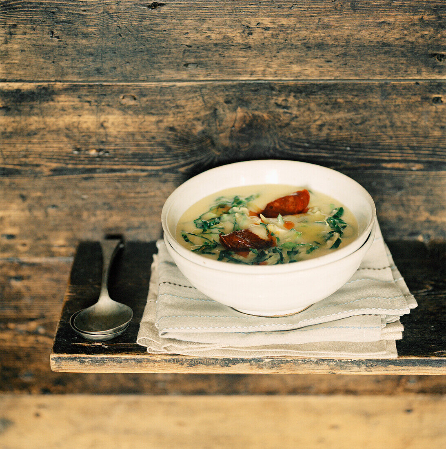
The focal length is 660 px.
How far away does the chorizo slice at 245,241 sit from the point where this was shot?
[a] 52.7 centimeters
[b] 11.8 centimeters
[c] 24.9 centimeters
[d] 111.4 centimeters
a
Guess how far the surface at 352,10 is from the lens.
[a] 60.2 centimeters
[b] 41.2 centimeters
a
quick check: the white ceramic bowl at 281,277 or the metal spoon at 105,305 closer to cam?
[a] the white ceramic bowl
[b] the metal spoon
a
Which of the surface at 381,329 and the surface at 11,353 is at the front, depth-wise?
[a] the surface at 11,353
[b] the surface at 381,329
b
